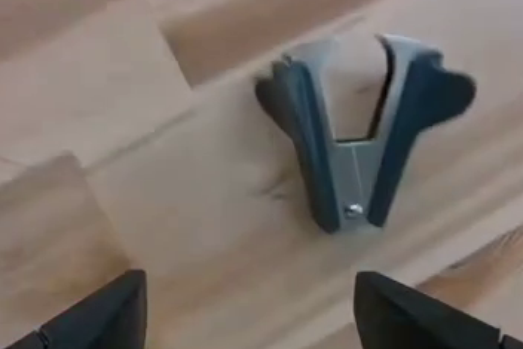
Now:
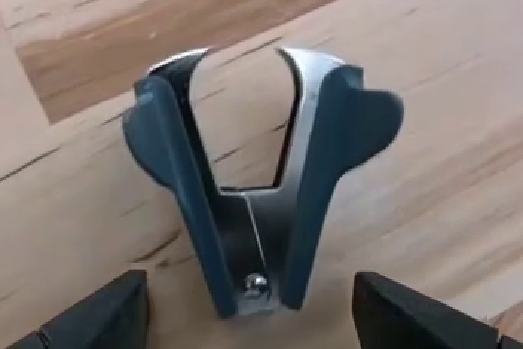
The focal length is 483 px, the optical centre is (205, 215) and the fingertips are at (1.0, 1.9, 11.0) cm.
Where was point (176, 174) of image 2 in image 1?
[307, 134]
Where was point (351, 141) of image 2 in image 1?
[431, 110]
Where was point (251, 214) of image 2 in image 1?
[355, 160]
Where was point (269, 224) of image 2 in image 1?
[365, 167]
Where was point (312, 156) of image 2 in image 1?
[399, 119]
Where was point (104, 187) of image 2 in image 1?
[235, 136]
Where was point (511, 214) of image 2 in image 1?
out of view
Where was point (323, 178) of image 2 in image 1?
[406, 135]
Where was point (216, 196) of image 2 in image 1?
[332, 147]
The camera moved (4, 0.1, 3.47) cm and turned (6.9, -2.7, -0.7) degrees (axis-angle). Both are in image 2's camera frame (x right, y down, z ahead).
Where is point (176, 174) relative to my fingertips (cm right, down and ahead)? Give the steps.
Same point in image 1: (307, 134)
Lens distortion: small
With the camera's turn undone = (307, 134) rotated by (-6.9, 2.7, 0.7) degrees = (330, 194)
Disparity in x = 330 - 176 = 154 px
Pixels from centre = 330 - 205 = 125 px
Depth = (focal length * move right - pixels from centre * move ahead) / disparity = (483 * 4 - 125 * 3.47) / 154 = (1932 - 433.75) / 154 = 1498.25 / 154 = 9.7 cm
Right of the camera = (x - centre x) * depth / focal length = (176 - 205) * 9.7 / 483 = -0.6 cm
Down from the camera = (y - centre y) * depth / focal length = (174 - 215) * 9.7 / 483 = -0.8 cm
Offset = (right, down, depth) - fingertips = (-0.6, -0.8, 9.7) - (1.0, 1.9, 11.0) = (-1.6, -2.7, -1.3) cm
Would closing now pinch that exact spot? no
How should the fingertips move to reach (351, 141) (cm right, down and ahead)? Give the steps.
Same point in image 1: (431, 110)
Lens distortion: small
With the camera's turn undone = (431, 110) rotated by (-6.9, 2.7, 0.7) degrees = (456, 171)
Disparity in x = 456 - 351 = 105 px
Pixels from centre = 456 - 205 = 251 px
Depth = (focal length * move right - pixels from centre * move ahead) / disparity = (483 * 4 - 251 * 3.47) / 105 = (1932 - 870.97) / 105 = 1061.03 / 105 = 10.1 cm
Right of the camera = (x - centre x) * depth / focal length = (351 - 205) * 10.1 / 483 = 3.1 cm
Down from the camera = (y - centre y) * depth / focal length = (141 - 215) * 10.1 / 483 = -1.5 cm
Offset = (right, down, depth) - fingertips = (3.1, -1.5, 10.1) - (1.0, 1.9, 11.0) = (2.1, -3.4, -0.9) cm
Would closing now pinch that exact spot? no
